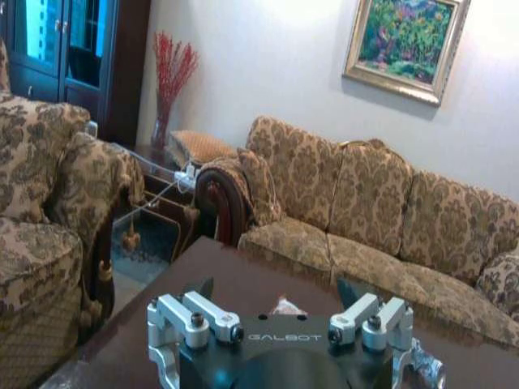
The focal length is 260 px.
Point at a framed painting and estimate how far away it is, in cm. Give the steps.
Pixel: (404, 40)
Edge pixels: (355, 25), (454, 53)
Size in pixels = √((454 − 355)² + (53 − 25)²) = 103 px
Real size ≈ 76.9 cm
Distance from the camera = focal length × real size ÷ size in pixels = 260 × 76.9 ÷ 103 = 194.1 cm
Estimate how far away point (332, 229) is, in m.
1.966
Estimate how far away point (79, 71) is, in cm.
219.3
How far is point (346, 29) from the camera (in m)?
2.154
